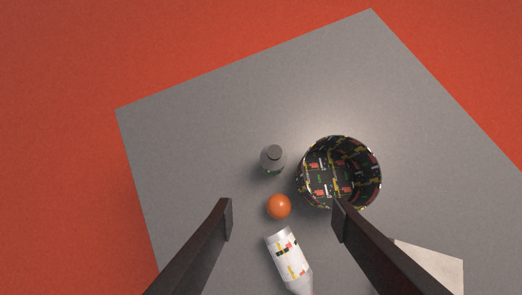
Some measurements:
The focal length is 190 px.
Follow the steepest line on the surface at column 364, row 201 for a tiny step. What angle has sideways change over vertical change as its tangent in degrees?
1°

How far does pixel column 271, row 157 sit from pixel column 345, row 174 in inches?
9 inches

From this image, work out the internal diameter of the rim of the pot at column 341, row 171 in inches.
6 inches

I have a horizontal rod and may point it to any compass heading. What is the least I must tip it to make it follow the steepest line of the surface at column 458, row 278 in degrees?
0°

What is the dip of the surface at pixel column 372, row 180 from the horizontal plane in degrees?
89°

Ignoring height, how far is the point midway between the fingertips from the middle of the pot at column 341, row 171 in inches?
6 inches

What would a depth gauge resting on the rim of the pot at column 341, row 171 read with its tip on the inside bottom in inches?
4 inches

